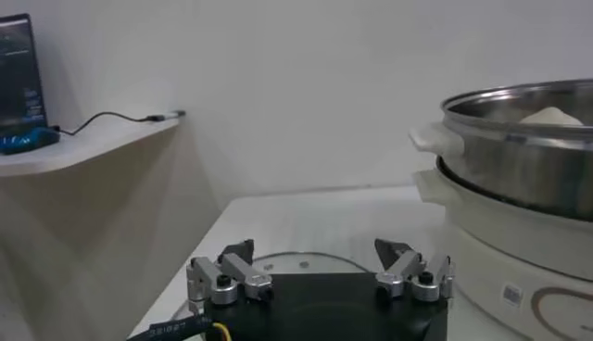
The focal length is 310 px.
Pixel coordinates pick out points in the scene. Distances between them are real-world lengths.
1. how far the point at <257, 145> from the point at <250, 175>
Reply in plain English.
Roughly 7.6 centimetres in a straight line.
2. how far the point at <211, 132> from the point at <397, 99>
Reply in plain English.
Roughly 42.9 centimetres in a straight line.
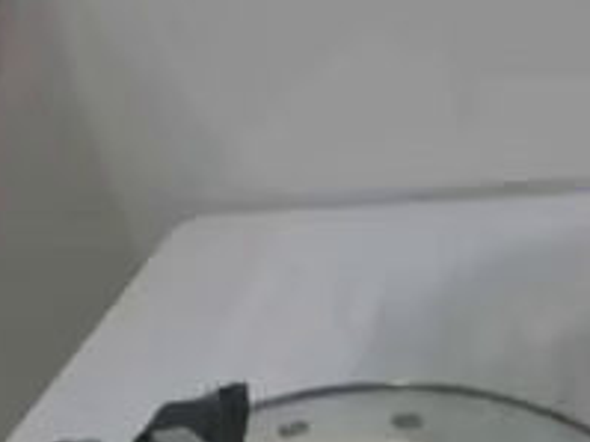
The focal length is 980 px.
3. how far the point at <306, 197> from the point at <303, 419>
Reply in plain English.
Roughly 30.4 centimetres in a straight line.
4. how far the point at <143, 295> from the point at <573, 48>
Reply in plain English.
Roughly 33.3 centimetres in a straight line.
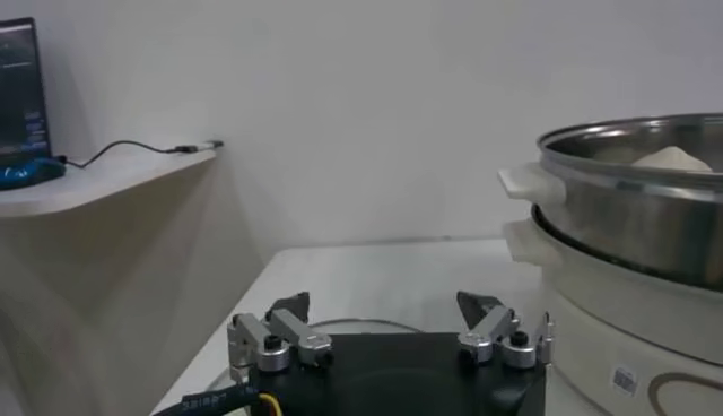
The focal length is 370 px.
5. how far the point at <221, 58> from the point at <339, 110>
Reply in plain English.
Roughly 23.5 centimetres in a straight line.
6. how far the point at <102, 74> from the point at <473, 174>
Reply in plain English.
Roughly 73.5 centimetres in a straight line.
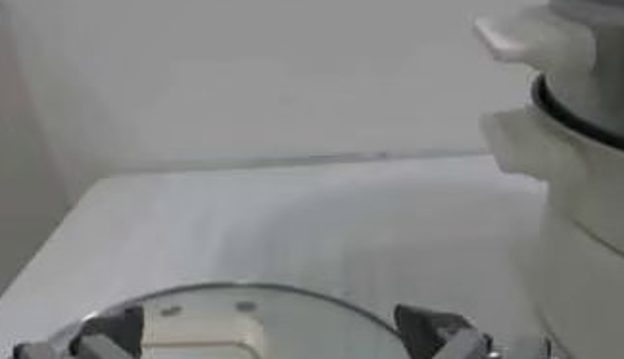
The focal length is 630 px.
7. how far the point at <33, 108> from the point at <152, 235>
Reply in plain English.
Roughly 26.4 centimetres in a straight line.
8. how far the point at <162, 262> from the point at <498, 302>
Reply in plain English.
Roughly 26.2 centimetres in a straight line.
